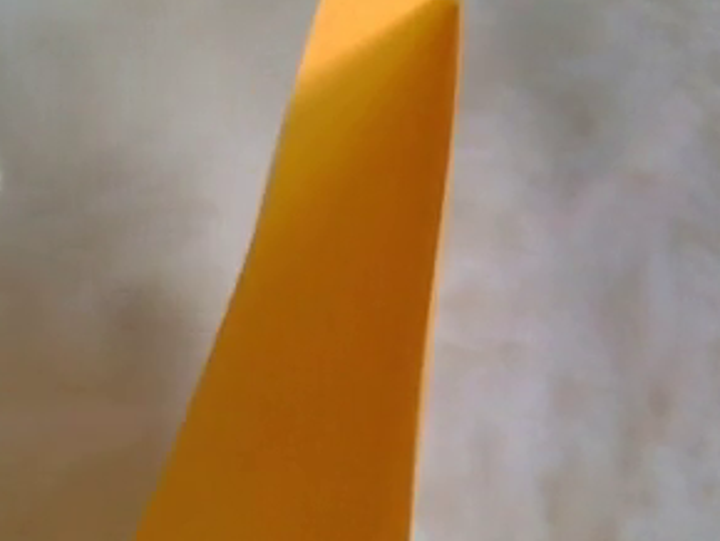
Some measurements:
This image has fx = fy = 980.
**What distance separates pixel (549, 519) from the camera in inches? Number only.**
11.5

**I want to know how far pixel (706, 229) is from the camera. [inches] Number only.**
16.1

**Based on this photo, what's the distance between pixel (40, 438) and pixel (85, 266) in inches? Number only.**
1.1

**So how far away from us is pixel (636, 281) in this picture in inches? Number only.**
13.8

